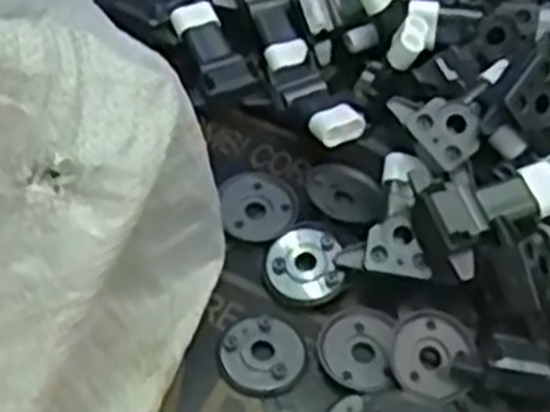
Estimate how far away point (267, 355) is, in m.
0.435
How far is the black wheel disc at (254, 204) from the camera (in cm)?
48.4
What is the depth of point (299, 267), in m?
0.456
